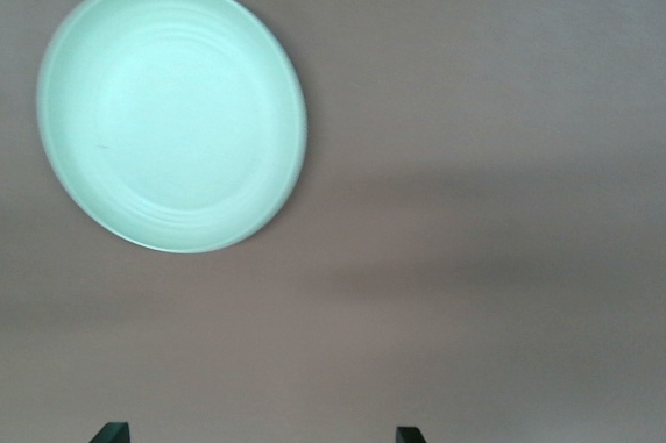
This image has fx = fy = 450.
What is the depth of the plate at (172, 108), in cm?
38.9
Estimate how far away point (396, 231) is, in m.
0.445
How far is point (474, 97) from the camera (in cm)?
40.2
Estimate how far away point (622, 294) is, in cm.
46.8
